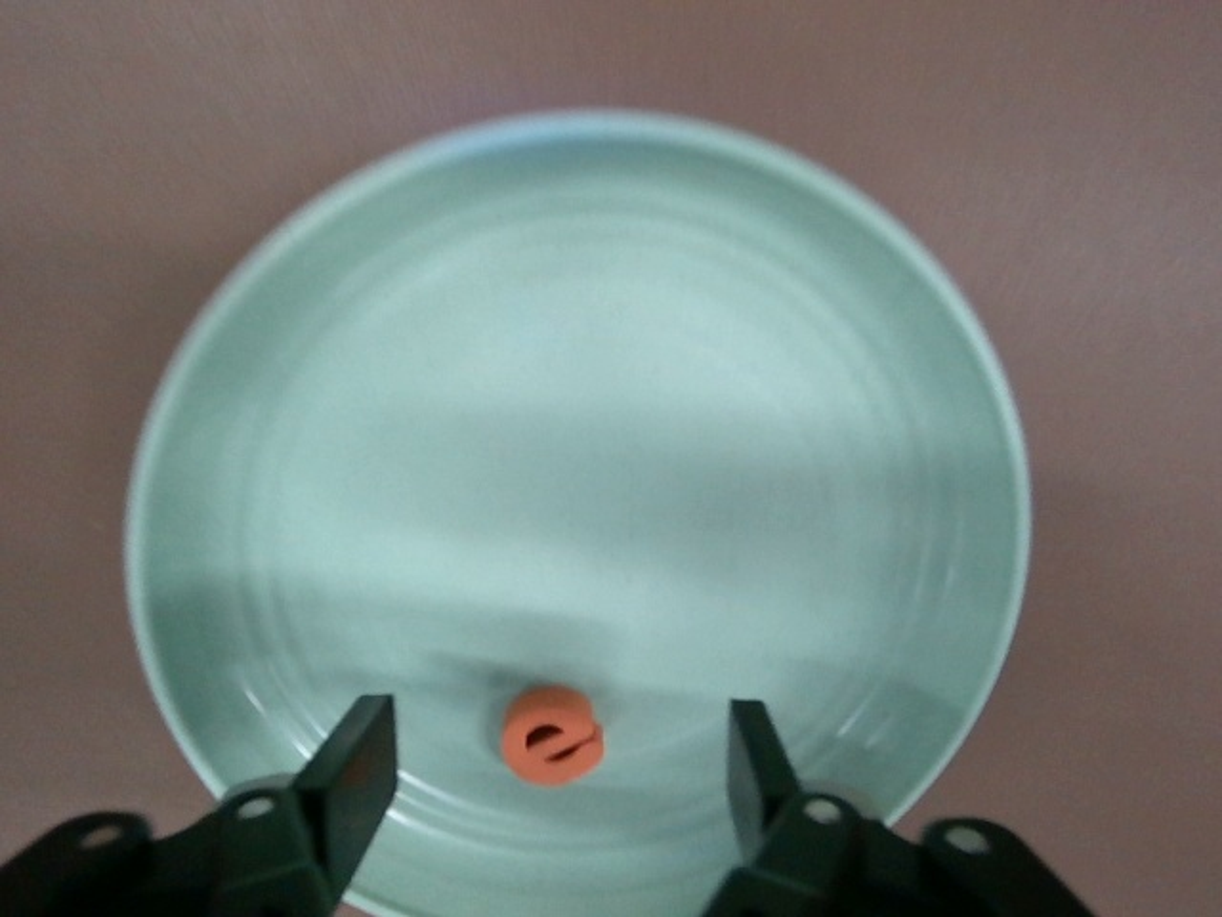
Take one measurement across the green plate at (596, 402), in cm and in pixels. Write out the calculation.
Real size ≈ 19.3 cm
Opposite edges: (128, 514), (1028, 514)
Size in the image = 1028 - 128 = 900 px
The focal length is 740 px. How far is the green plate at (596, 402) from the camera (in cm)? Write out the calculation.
Distance from the camera = focal length × real size / size in the image = 740 × 19.3 / 900 = 15.9 cm
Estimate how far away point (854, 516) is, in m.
0.182
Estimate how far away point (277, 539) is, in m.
0.166
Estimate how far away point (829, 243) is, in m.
0.156
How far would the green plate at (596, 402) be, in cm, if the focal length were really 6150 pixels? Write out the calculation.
Distance from the camera = focal length × real size / size in the image = 6150 × 19.3 / 900 = 131.9 cm
